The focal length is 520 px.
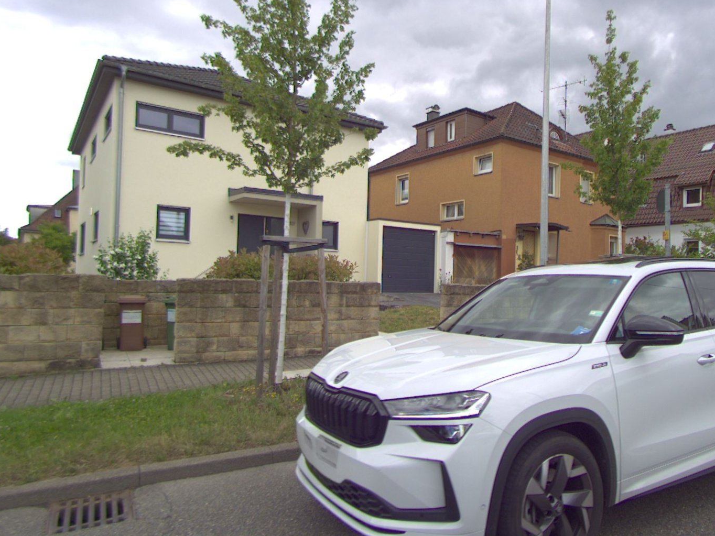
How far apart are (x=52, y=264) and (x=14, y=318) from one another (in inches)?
80.9

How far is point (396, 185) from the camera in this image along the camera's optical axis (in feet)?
89.9

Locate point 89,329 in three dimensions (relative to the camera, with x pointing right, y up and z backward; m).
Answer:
(-3.81, -0.85, -7.68)

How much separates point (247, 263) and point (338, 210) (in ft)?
33.1

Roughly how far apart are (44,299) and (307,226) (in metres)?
10.1

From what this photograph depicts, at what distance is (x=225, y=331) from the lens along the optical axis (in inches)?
336

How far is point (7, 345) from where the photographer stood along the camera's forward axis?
7.33 metres

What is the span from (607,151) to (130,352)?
871 centimetres

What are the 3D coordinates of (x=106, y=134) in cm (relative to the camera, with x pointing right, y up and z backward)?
(-721, 372, -1543)

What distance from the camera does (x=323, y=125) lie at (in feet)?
19.0

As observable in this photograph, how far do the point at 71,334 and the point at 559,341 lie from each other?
7043mm

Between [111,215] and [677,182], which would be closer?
[111,215]

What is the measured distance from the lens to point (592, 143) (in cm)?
867

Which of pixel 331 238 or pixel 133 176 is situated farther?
pixel 331 238

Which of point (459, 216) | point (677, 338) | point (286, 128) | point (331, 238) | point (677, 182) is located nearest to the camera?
point (677, 338)

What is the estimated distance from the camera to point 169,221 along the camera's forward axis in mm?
16165

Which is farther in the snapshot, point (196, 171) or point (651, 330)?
point (196, 171)

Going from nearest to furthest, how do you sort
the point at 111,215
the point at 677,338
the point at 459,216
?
1. the point at 677,338
2. the point at 111,215
3. the point at 459,216

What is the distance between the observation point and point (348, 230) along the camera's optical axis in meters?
19.2

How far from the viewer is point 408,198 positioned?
2610 cm

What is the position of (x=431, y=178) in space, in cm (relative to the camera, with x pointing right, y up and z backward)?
(361, 415, -2472)

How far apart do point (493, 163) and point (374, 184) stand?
356 inches

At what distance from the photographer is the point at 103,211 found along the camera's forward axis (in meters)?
15.5
